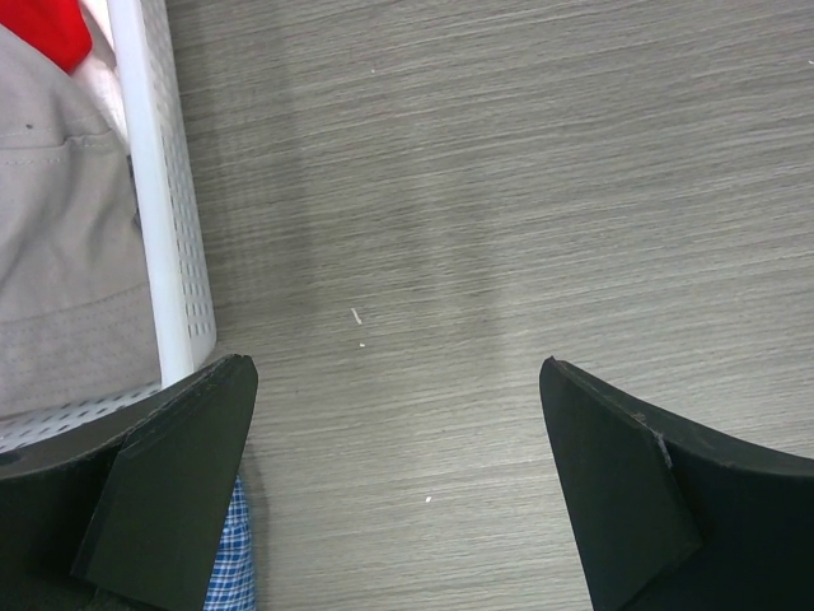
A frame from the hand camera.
The blue checked cloth near 230,592 is the target; the vertical direction the white basket near 171,228 needs to travel in the image is down.
Direction to move the gripper sideways, away from the white basket near 171,228: right.
The gripper backs away from the blue checked cloth near 230,592 by moving to the right.
